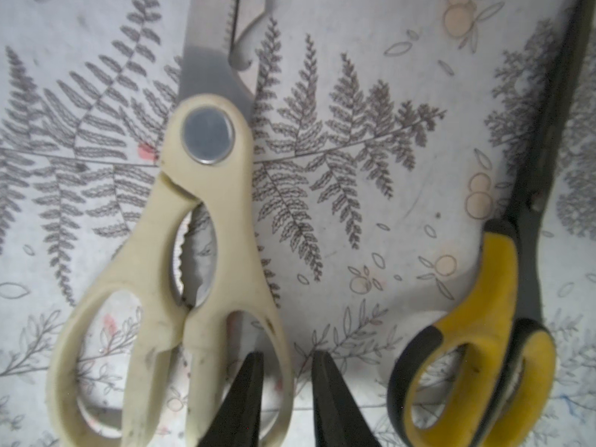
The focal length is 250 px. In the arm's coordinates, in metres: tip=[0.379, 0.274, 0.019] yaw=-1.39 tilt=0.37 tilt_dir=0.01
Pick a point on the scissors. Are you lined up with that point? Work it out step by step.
Scissors: at (494, 322)
Going straight down, the gripper lands at: (288, 366)
Gap right in the image ≈ 0.072 m
Gap up in the image ≈ 0.018 m
Image right, in the arm's axes = (cos(yaw), sin(yaw)) = (cos(-1.39), sin(-1.39)) = (0.180, -0.984)
Image up, in the arm's axes = (-sin(yaw), cos(yaw)) = (0.984, 0.180)
Move = gap right × image right + gap up × image up = 0.072 × (0.180, -0.984) + 0.018 × (0.984, 0.180) = (0.031, -0.068) m
Goal = tip + move = (0.379, 0.274) + (0.031, -0.068) = (0.410, 0.206) m
Distance to move = √(0.031² + (-0.068)²) = 0.075 m
Lined up (within 0.02 m)? 0.075 ≥ 0.02, so no
